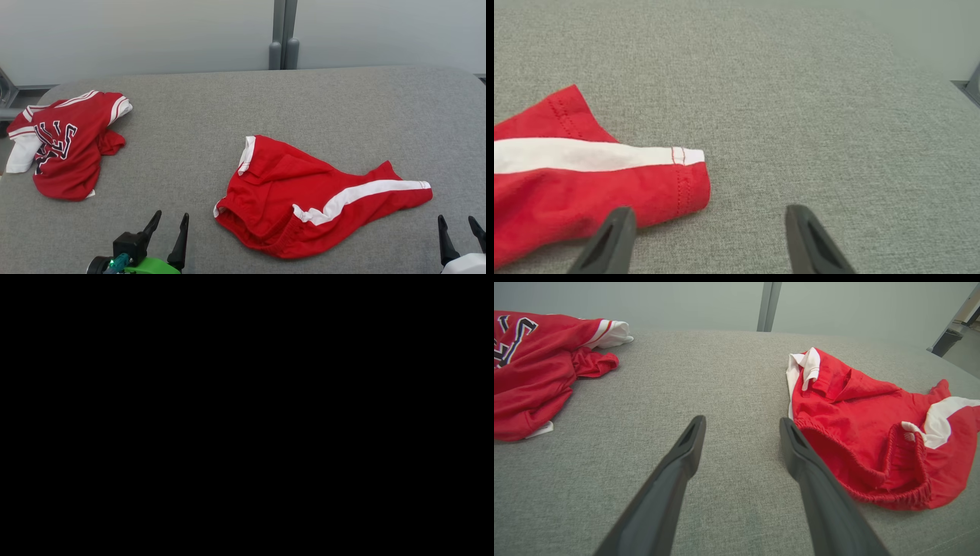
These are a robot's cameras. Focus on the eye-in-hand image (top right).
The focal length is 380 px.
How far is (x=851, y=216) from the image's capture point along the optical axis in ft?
0.677

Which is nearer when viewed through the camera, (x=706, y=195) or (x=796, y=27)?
(x=706, y=195)

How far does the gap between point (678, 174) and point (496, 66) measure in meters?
0.171

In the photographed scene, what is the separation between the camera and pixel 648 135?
22.5 cm

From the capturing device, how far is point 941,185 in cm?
23.7

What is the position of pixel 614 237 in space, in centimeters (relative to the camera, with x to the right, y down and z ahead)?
(-2.9, 2.4, 8.7)

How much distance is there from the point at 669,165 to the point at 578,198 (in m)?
0.045

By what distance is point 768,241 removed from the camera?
0.608ft

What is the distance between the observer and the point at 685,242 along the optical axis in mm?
176

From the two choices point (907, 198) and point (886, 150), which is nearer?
point (907, 198)

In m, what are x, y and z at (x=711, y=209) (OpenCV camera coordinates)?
(-0.013, 0.038, 0.193)

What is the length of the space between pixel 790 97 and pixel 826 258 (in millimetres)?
203

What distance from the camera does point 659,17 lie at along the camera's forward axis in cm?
36.0

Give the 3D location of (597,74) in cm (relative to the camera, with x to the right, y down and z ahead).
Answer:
(-9.7, -4.3, 26.5)

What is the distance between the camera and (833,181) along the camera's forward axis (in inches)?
8.80

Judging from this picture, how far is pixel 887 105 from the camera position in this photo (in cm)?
29.5

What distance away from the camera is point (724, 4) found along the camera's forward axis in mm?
411

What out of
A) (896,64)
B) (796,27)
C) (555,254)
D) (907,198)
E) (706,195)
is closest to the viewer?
(555,254)

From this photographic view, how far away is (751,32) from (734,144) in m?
0.161

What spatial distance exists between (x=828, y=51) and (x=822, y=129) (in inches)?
4.62

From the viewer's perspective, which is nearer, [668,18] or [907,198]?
[907,198]

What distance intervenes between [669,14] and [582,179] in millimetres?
242

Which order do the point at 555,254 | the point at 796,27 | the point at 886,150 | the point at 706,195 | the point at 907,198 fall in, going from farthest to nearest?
1. the point at 796,27
2. the point at 886,150
3. the point at 907,198
4. the point at 706,195
5. the point at 555,254
